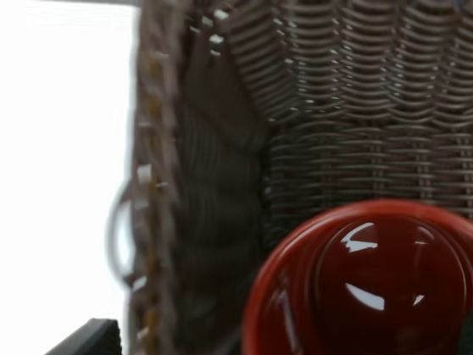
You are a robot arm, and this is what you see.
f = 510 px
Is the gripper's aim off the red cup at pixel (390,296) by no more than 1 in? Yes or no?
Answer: No
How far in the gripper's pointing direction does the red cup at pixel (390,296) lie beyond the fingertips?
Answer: 0.083 m
